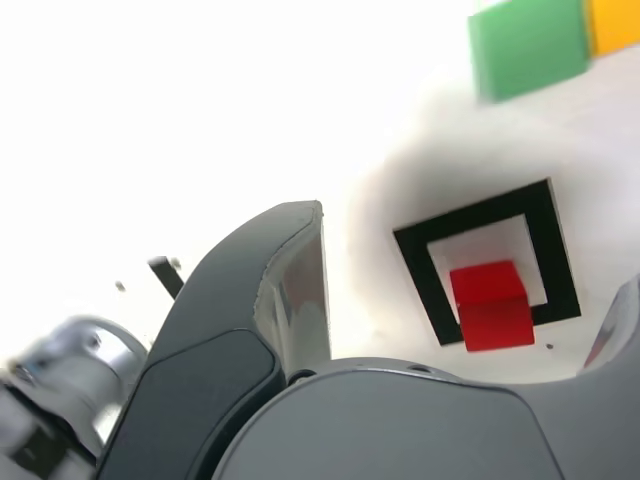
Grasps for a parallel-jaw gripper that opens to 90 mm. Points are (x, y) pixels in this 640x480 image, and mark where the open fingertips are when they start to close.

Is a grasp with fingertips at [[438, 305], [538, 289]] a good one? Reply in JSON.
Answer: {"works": true}

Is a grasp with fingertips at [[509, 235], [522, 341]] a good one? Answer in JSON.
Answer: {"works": true}

